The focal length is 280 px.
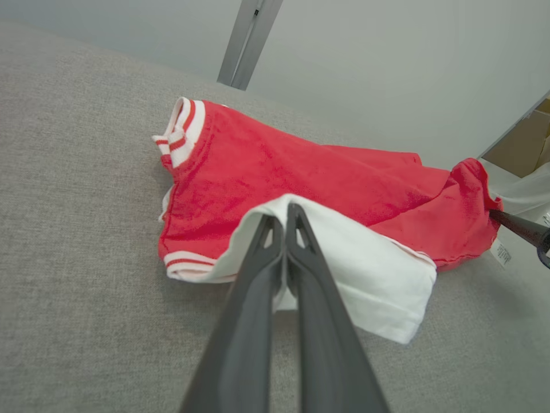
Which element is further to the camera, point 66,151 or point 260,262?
point 66,151

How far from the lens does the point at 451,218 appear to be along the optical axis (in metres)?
0.310

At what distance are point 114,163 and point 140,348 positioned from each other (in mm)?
127

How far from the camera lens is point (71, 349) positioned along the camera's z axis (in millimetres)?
125

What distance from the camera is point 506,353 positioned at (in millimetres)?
262

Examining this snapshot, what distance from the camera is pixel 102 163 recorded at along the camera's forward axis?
7.54 inches

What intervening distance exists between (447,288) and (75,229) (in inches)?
12.45

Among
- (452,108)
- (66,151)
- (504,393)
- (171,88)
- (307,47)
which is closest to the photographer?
(66,151)

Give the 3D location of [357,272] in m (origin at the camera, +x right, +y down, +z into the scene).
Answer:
(0.039, 0.031, 0.131)

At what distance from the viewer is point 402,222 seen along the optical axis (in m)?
0.266

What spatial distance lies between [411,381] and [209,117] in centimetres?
23.3

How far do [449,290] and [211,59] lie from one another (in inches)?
24.52

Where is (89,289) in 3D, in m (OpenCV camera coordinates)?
(-0.096, 0.043, 0.142)

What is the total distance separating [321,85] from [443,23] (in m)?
0.337

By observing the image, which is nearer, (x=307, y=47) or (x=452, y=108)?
(x=307, y=47)

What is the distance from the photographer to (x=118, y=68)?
0.286m

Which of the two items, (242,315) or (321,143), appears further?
(321,143)

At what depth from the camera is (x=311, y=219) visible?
0.119 metres

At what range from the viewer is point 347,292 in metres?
0.133

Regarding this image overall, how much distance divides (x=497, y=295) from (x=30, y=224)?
431mm

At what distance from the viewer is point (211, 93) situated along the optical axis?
0.334 m

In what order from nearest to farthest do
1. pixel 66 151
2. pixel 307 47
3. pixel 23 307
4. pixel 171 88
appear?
pixel 23 307, pixel 66 151, pixel 171 88, pixel 307 47

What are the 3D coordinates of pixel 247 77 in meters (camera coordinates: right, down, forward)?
(-0.067, -0.314, 0.665)
